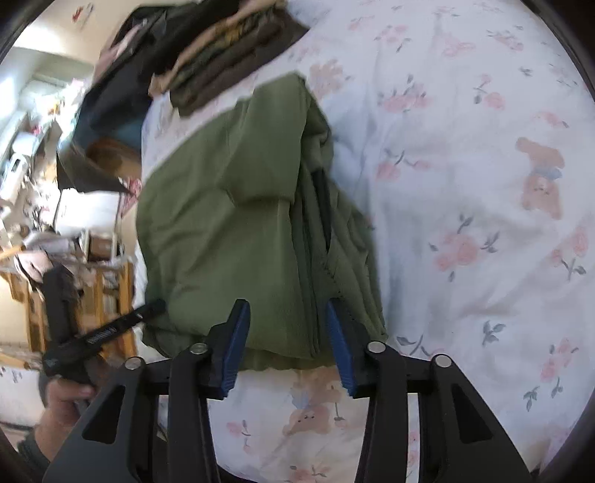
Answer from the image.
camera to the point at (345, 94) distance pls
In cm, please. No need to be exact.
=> About 19 centimeters.
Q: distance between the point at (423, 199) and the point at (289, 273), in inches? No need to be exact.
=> About 4 inches.
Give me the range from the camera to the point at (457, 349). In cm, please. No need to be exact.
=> About 11 centimeters.
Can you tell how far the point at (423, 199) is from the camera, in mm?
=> About 142 millimeters.
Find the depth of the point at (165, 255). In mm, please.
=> About 214 millimeters.
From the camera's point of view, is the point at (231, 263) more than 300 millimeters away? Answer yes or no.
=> No.
